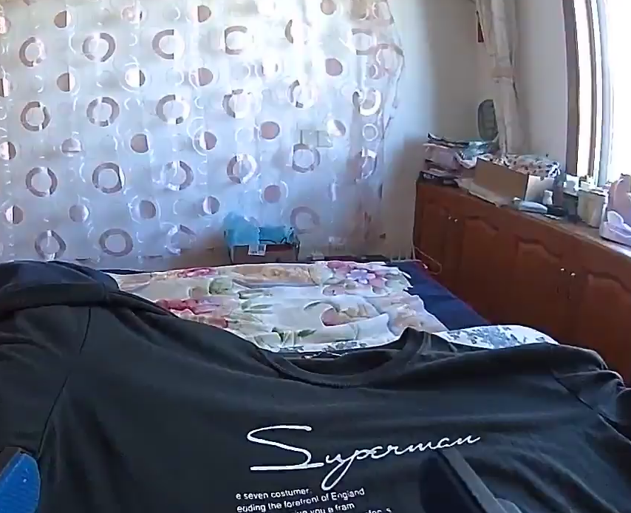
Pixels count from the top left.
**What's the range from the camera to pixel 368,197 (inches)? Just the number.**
88.8

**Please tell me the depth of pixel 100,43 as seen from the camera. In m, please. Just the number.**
1.681

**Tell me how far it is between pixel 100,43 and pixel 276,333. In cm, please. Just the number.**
151.9

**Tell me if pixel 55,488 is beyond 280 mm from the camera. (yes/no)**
No.

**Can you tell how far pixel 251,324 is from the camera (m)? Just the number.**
1.113

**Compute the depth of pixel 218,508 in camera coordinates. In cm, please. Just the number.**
23.8

